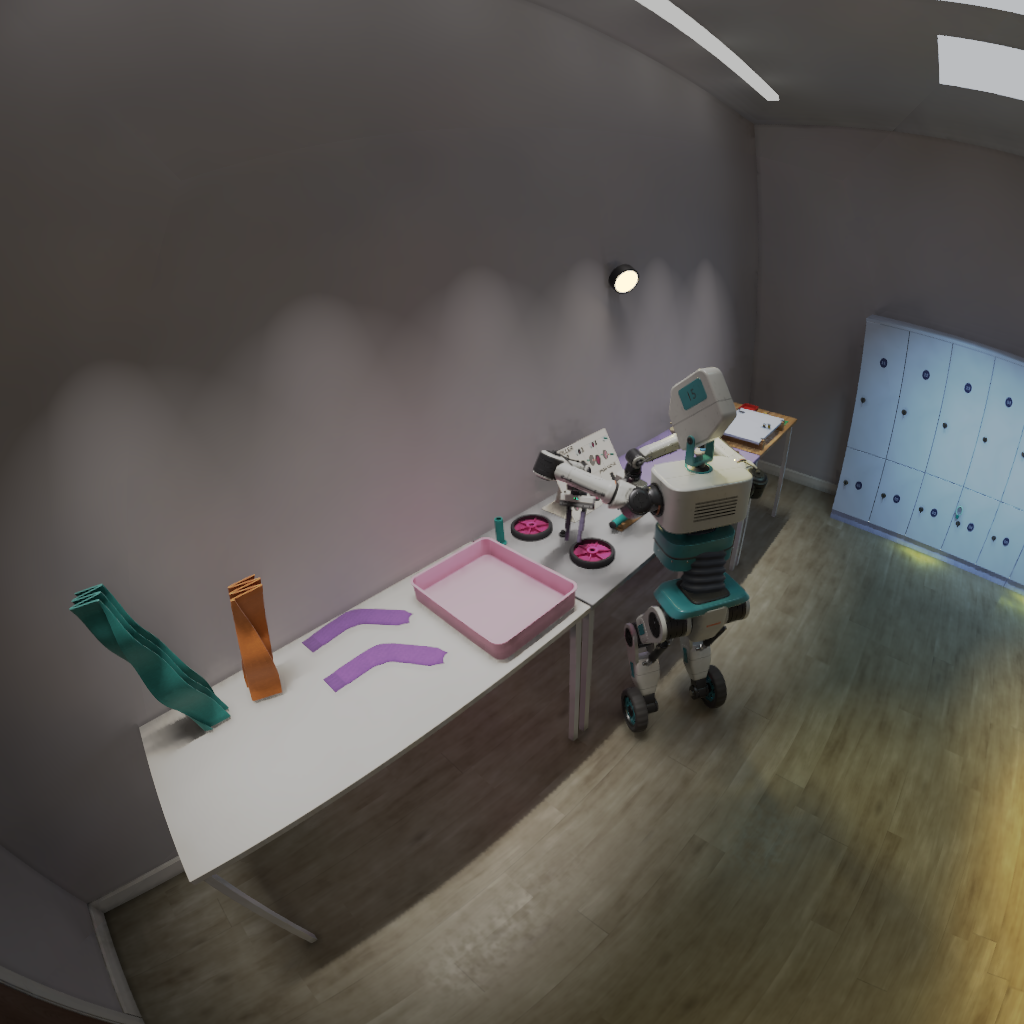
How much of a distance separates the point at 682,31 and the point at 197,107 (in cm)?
199.3

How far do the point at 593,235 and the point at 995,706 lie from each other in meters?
3.237

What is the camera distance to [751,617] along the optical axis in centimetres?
253.7

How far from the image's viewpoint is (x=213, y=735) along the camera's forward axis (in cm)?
116.7

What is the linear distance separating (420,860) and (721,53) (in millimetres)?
3845

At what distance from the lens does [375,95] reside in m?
1.064

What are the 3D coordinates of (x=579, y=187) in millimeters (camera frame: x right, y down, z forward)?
(288, -1382, 1760)

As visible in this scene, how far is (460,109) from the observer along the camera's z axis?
1.267m

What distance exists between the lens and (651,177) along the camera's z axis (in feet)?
6.751

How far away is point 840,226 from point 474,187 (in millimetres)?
3046

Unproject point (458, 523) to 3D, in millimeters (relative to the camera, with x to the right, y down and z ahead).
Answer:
(-211, 45, 1924)

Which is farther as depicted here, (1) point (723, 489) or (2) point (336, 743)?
(1) point (723, 489)

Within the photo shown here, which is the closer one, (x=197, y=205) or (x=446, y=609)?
(x=197, y=205)

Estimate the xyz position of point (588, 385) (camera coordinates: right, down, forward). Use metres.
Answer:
(0.358, -0.592, 2.225)

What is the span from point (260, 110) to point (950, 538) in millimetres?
4398

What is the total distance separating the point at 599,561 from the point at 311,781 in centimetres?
121.0

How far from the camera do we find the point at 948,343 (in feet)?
7.016

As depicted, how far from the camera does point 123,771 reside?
1133 mm

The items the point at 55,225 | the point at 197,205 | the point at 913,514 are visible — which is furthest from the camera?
the point at 913,514

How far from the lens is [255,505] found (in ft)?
4.284

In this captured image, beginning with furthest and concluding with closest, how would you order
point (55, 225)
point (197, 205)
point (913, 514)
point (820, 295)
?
point (820, 295)
point (913, 514)
point (197, 205)
point (55, 225)

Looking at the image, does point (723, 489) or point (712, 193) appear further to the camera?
point (712, 193)

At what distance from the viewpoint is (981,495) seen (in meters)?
2.280
